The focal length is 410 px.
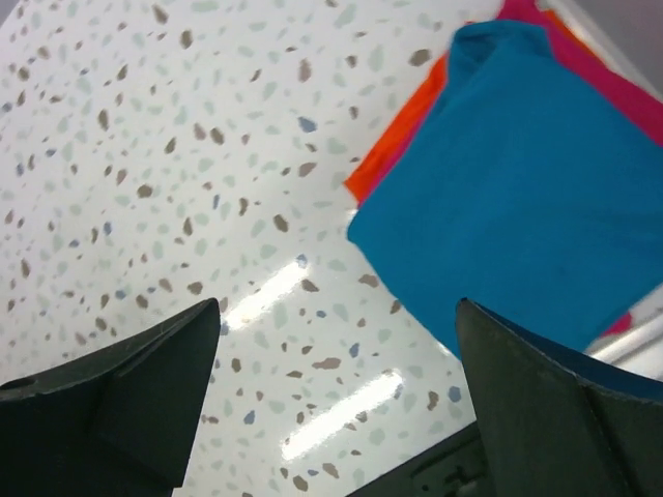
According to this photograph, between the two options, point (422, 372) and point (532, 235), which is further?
point (422, 372)

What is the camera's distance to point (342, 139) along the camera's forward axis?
39.8 cm

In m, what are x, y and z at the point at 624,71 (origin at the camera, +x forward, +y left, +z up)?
(0.323, -0.228, 0.147)

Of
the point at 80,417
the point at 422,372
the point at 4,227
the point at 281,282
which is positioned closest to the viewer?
the point at 80,417

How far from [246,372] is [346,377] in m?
0.115

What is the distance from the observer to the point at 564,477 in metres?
0.077

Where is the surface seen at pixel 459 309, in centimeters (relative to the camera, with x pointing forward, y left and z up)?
(14.4, -4.2, -1.9)

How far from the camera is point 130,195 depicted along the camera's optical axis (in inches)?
18.65

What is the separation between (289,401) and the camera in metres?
0.437

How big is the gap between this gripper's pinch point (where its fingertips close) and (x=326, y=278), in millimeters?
265

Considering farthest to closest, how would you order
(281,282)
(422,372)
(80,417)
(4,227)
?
1. (4,227)
2. (281,282)
3. (422,372)
4. (80,417)

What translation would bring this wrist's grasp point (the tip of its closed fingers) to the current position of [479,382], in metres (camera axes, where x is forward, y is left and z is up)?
(-0.026, -0.044, -0.021)

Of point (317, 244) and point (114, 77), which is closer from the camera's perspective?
point (317, 244)

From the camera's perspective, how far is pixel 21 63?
0.505 m

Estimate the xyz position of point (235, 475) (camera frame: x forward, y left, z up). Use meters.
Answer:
(0.463, 0.119, -0.253)

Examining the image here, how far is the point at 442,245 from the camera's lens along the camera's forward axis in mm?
314

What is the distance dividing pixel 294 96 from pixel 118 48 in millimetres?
230

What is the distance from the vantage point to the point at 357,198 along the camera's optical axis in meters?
0.385

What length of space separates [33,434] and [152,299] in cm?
45.4

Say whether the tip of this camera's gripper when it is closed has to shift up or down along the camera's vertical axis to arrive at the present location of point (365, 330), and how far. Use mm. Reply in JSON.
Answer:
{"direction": "down", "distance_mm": 58}

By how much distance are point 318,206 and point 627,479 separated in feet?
1.192

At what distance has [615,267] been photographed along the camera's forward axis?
0.908ft

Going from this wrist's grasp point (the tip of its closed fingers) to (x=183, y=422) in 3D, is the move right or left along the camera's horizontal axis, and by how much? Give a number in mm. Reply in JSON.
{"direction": "left", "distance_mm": 42}

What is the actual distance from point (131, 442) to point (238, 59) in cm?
42.0

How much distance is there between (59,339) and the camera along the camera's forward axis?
0.522 meters

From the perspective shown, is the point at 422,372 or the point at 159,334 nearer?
the point at 159,334

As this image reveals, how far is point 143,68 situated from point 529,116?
411 mm
